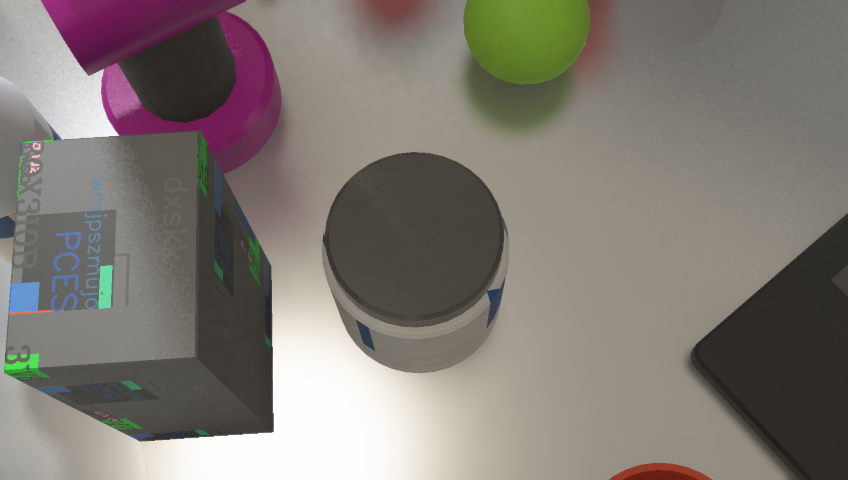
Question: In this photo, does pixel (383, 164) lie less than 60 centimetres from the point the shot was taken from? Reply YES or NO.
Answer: YES

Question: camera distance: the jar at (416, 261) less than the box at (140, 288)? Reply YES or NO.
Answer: NO

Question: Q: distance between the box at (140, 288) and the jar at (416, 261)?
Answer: Looks like 12.5 centimetres.

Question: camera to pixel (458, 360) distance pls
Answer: Roughly 51.2 centimetres.

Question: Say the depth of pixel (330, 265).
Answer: 44.1 centimetres from the camera.

